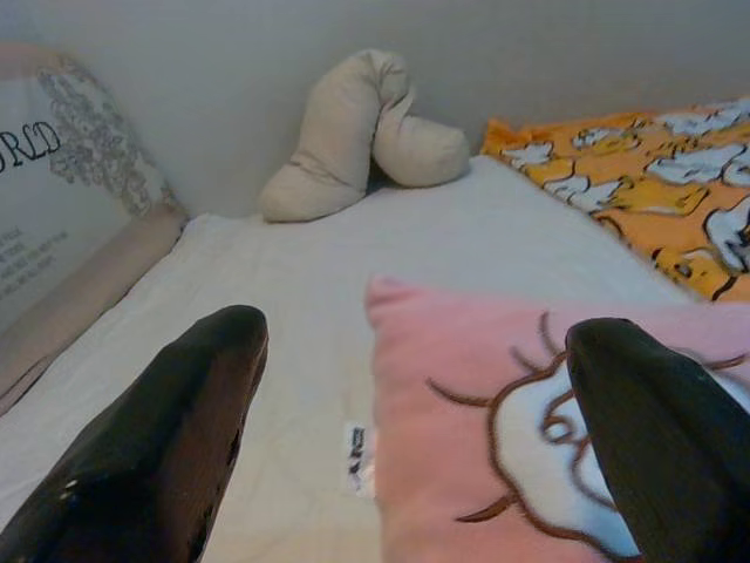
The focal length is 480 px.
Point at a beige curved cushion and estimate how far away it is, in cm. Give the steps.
Position in the image: (358, 135)
Endpoints: (334, 67), (367, 185)
Size in the image = √((367 - 334)² + (185 - 67)²) = 123 px
Actual size ≈ 27.0 cm
Depth = focal length × actual size / size in the image = 480 × 27.0 / 123 = 105.4 cm
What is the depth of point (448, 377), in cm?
23.0
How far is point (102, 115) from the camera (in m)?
1.121
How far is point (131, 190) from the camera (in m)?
1.133
